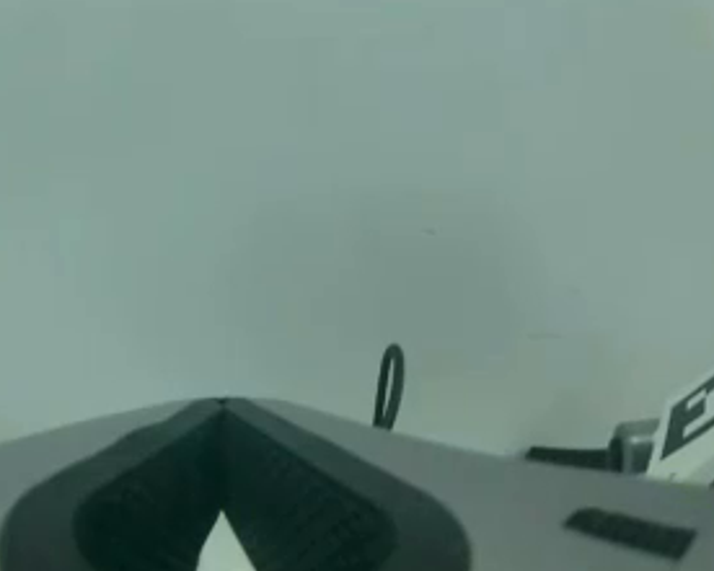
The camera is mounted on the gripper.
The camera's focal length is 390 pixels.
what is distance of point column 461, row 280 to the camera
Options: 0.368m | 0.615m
0.368m
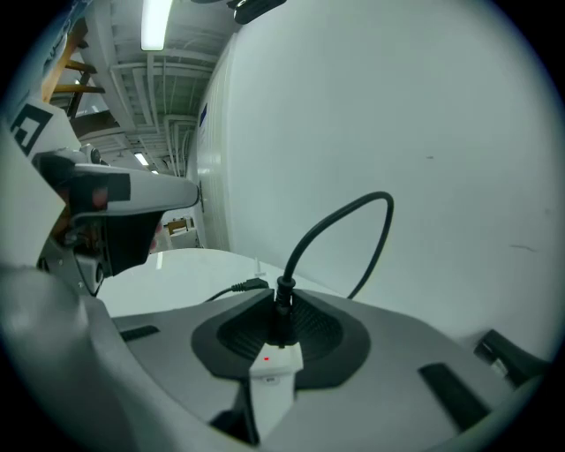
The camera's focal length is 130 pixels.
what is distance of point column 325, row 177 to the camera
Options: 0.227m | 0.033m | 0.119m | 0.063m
0.227m
